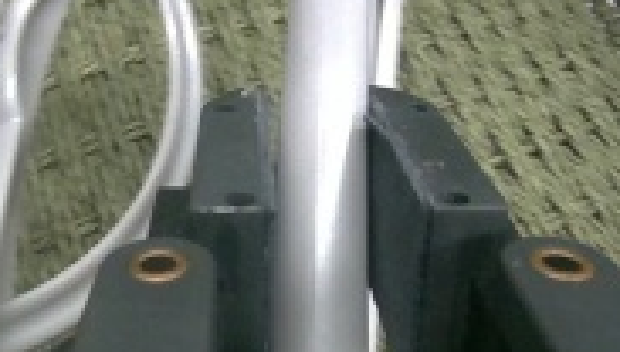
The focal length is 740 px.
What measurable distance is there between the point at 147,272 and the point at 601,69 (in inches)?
8.61

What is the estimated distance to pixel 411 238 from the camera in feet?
0.269

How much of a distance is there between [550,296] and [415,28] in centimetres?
19.1

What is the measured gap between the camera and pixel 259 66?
0.766ft

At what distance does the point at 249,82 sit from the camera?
0.231 m

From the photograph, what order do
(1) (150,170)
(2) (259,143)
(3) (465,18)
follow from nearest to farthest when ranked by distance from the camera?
1. (2) (259,143)
2. (1) (150,170)
3. (3) (465,18)

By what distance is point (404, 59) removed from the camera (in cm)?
24.4

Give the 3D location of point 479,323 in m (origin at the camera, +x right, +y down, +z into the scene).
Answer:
(0.017, 0.015, 0.080)

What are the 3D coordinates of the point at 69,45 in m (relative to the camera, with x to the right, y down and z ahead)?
(-0.077, -0.041, 0.226)

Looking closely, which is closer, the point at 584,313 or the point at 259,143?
the point at 584,313

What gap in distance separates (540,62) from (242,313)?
0.197 meters

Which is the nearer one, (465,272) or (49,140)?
(465,272)

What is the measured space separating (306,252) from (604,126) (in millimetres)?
179

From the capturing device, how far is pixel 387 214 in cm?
9.1

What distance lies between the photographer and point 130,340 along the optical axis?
2.42 inches

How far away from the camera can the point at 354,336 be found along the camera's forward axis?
91 millimetres

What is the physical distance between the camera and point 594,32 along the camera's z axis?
0.850 ft
